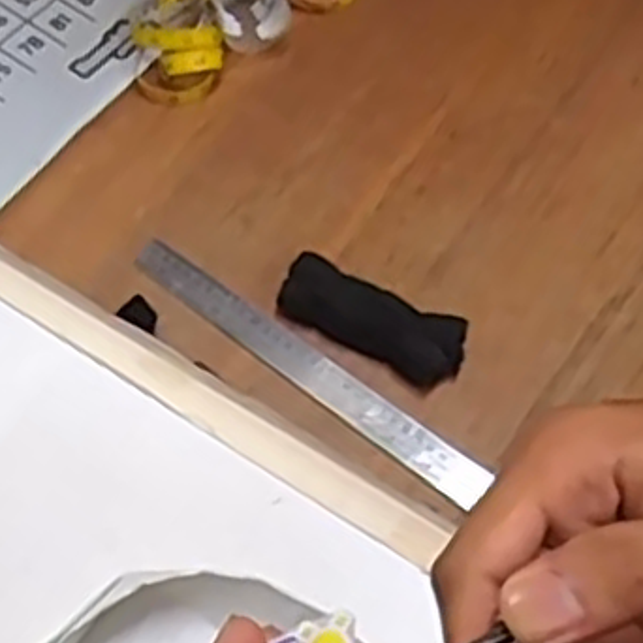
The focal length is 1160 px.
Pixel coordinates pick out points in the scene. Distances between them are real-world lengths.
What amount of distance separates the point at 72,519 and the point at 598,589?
35.0 cm

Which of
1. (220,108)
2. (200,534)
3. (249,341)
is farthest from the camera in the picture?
(220,108)

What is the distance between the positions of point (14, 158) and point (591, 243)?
1.419 feet

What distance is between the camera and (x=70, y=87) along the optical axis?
0.899 metres

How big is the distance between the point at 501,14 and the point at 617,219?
0.206 metres

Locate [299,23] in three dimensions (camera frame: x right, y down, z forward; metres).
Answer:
(-0.017, -0.233, 0.918)

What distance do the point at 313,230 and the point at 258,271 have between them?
2.00 inches

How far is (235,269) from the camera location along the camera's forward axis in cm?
82.9

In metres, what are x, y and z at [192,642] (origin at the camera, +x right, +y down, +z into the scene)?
(-0.058, 0.145, 0.519)

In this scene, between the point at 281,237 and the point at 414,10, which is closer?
the point at 281,237

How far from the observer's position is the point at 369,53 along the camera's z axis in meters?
0.920

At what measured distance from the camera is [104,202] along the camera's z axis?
0.853 meters

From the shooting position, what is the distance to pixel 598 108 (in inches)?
35.61

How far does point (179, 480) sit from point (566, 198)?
0.425 metres

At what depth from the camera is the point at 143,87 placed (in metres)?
0.896

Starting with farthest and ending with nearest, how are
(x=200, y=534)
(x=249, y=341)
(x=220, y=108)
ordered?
(x=220, y=108)
(x=249, y=341)
(x=200, y=534)

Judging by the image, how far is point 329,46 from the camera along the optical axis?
91.8 cm

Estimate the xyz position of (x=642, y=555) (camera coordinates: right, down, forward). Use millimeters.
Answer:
(73, 54, 265)

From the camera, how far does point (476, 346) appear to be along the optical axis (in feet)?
2.633

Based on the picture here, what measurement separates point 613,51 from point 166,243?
0.388 m

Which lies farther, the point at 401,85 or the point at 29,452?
the point at 401,85

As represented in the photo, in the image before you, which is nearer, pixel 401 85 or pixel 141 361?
pixel 141 361

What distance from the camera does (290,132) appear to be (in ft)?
2.892
